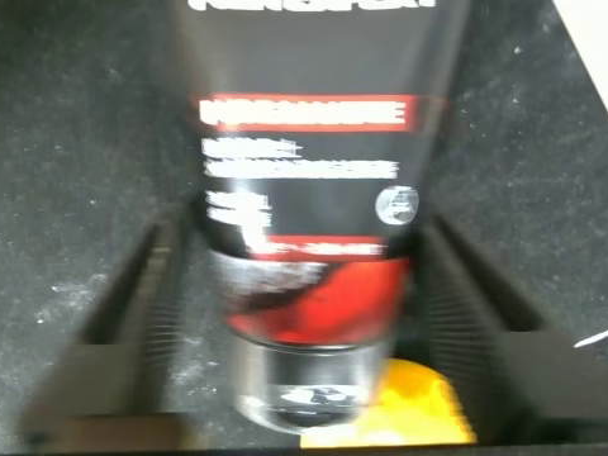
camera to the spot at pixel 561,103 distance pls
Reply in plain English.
Roughly 11.9 centimeters.
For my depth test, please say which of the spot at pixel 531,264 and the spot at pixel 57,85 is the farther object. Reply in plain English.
That's the spot at pixel 531,264.
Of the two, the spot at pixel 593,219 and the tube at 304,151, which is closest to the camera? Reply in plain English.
Looks like the tube at 304,151.
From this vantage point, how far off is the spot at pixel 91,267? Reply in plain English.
The spot at pixel 91,267 sits about 13.7 centimeters away.
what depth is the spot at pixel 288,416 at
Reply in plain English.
Looks like 10.5 centimeters.
